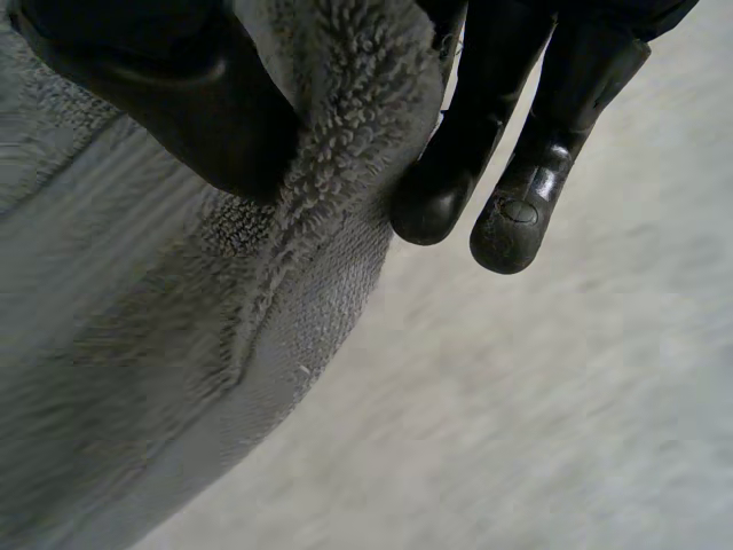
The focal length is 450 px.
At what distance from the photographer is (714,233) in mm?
529

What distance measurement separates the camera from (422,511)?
0.482 meters

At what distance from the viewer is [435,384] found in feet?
1.620

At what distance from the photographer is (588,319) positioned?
1.689ft

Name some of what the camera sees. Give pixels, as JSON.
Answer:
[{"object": "towel", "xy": [172, 378]}]

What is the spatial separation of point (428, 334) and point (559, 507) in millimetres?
241

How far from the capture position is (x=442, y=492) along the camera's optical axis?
19.12 inches

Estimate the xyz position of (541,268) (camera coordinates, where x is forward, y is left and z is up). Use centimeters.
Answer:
(51.6, -20.5, 0.3)

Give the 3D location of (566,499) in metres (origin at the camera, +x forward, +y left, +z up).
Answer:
(0.497, -0.226, -0.253)

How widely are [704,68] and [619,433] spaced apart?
449mm

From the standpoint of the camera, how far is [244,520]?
46.4 cm

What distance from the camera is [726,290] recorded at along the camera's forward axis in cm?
52.4

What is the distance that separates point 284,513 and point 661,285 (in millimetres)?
494

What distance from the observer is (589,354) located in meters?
0.512

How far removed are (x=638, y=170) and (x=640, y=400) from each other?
0.268 meters
